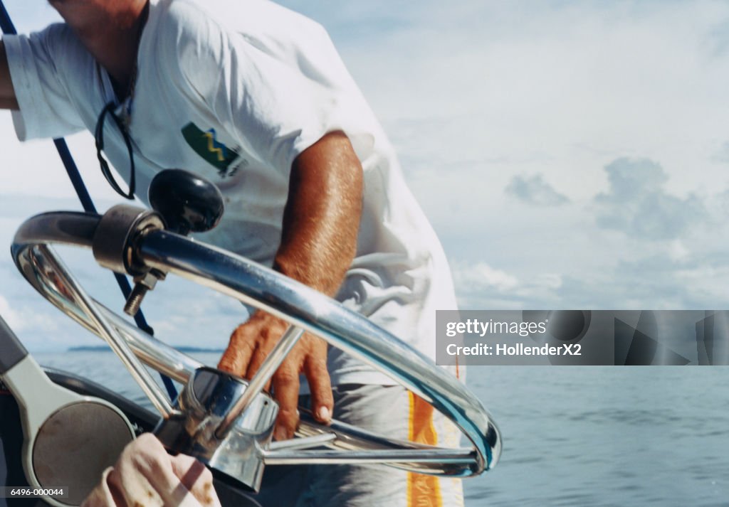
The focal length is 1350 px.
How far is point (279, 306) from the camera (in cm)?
89.6
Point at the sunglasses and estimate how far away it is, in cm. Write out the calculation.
Location: (100, 148)
Edge pixels: (105, 105), (124, 198)
Span in pixels = √((124 - 105)² + (198 - 105)²) = 95 px
True span ≈ 12.8 cm
Depth = focal length · true span / span in pixels = 1350 · 12.8 / 95 = 181.9 cm
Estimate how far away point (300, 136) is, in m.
1.489
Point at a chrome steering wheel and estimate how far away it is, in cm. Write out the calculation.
Location: (226, 397)
Edge pixels: (16, 237), (482, 471)
Span in pixels = √((482 - 16)² + (471 - 237)²) = 521 px
True span ≈ 37.2 cm
Depth = focal length · true span / span in pixels = 1350 · 37.2 / 521 = 96.4 cm
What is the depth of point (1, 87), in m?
1.999
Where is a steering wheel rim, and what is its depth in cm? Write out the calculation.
Location: (287, 309)
Edge pixels: (25, 222), (499, 441)
Span in pixels = √((499 - 25)² + (441 - 222)²) = 522 px
True span ≈ 36.0 cm
Depth = focal length · true span / span in pixels = 1350 · 36.0 / 522 = 93.1 cm
